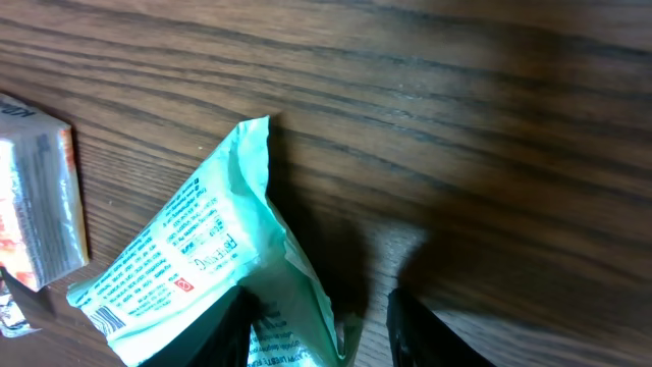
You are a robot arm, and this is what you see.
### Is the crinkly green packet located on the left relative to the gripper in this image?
Yes

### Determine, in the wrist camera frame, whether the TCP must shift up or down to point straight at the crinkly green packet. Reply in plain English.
Up, in its own frame.

